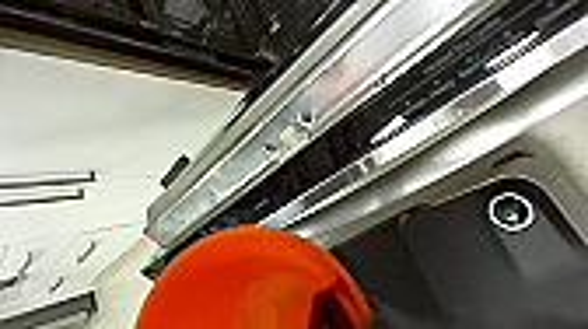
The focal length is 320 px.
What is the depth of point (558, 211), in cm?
43.9
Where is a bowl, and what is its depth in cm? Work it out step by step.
Position in the image: (250, 281)
Opposite edges: (162, 276), (348, 276)
Span in the image = 348 - 162 = 186 px
Actual span ≈ 7.8 cm
Depth = focal length * actual span / span in the image = 320 * 7.8 / 186 = 13.4 cm
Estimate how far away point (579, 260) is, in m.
0.42
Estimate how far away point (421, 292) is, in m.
0.58
